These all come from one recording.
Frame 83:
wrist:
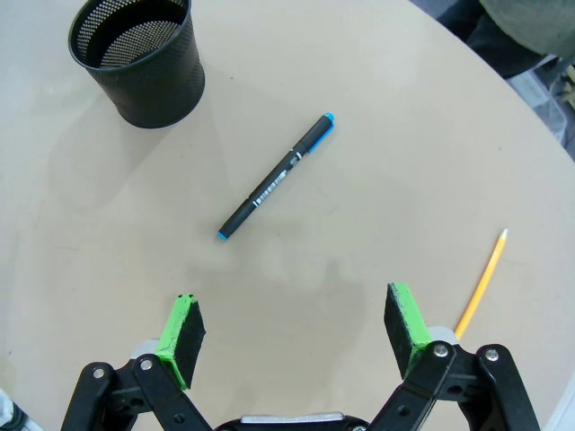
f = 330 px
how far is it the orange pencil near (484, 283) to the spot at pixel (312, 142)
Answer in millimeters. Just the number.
206
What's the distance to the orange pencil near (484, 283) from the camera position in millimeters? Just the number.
266
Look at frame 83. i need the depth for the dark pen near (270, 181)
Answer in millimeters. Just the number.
244
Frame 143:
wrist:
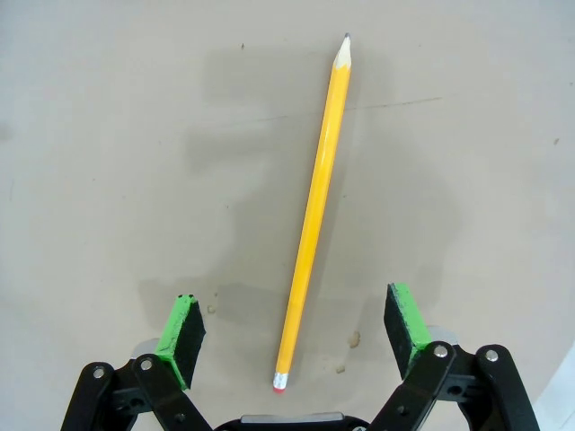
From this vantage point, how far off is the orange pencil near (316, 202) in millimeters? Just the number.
134
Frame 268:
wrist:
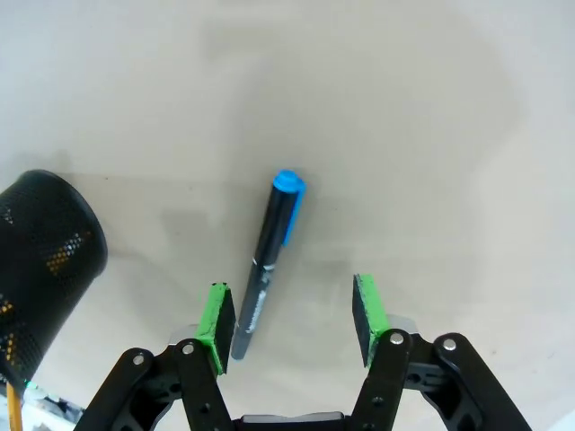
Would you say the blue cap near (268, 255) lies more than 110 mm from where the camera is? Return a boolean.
True
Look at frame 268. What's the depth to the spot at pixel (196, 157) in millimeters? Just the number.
134
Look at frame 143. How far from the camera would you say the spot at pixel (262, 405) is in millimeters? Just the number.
178
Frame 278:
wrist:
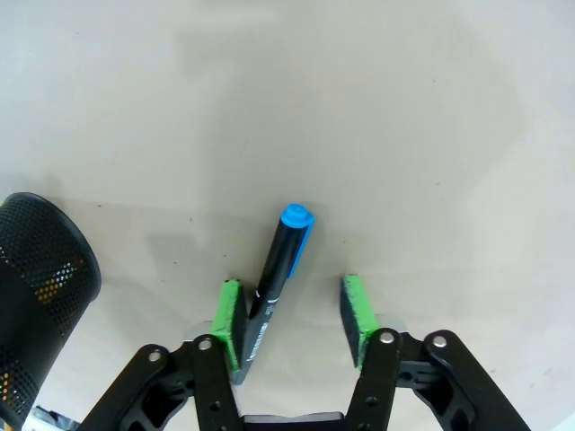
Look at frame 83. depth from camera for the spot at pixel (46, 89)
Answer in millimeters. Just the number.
230
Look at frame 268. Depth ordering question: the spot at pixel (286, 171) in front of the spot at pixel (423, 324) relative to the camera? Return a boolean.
True
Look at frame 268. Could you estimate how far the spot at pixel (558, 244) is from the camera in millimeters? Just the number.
138
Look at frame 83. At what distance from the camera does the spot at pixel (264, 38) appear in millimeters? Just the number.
264
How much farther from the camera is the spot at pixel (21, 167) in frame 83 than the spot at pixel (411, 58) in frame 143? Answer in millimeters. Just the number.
100
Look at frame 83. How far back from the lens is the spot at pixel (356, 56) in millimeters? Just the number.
274
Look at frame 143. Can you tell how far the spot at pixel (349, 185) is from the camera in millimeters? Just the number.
138
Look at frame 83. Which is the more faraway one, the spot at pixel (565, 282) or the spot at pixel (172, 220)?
spot at pixel (565, 282)
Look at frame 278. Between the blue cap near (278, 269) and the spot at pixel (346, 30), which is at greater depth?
blue cap near (278, 269)
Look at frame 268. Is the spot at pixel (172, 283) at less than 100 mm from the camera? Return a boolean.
False
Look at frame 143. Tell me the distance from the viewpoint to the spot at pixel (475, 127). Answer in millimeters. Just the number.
132
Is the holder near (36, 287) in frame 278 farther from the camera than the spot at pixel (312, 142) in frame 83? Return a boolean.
False
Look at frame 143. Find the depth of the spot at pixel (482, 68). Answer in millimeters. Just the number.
123
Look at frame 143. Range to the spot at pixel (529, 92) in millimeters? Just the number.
127
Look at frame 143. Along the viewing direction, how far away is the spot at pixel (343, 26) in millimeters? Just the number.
117
